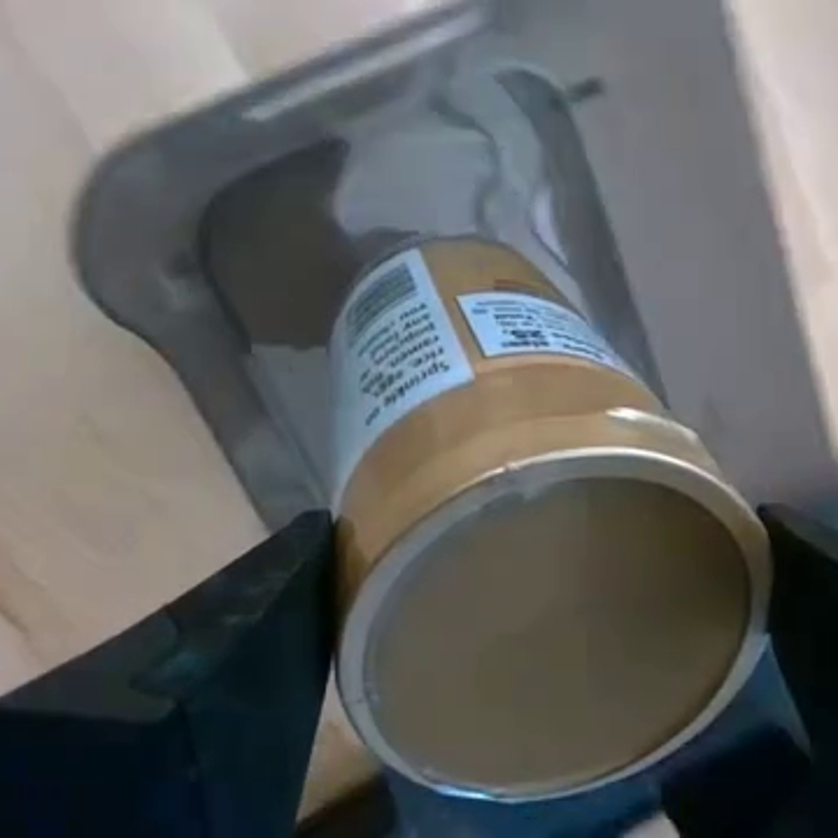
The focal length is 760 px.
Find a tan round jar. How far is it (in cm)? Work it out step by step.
Position in the image: (555, 555)
Edge pixels: (337, 523), (749, 514)
Size in the image = sqrt((749 - 337)**2 + (523 - 514)**2) = 412 px
Real size ~ 5.0 cm
Depth = focal length * real size / size in the image = 760 * 5.0 / 412 = 9.2 cm
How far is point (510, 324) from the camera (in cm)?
11.2
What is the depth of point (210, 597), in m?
0.077
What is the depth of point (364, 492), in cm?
9.5
